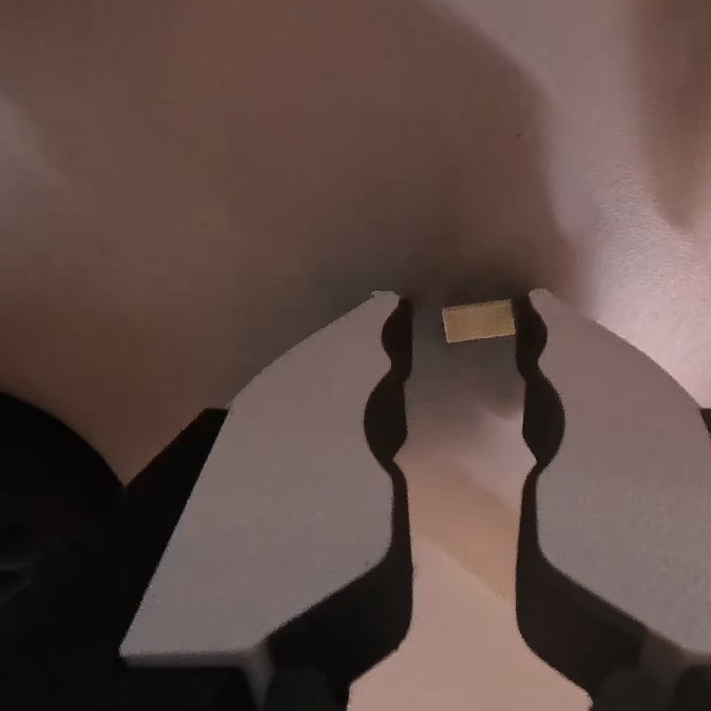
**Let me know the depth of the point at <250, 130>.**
13.5 centimeters

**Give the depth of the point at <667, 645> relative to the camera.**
5.9 centimeters

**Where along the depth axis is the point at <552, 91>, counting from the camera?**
12.1 centimeters

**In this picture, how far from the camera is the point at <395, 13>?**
12.0 centimeters

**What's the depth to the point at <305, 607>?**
6.9 centimeters

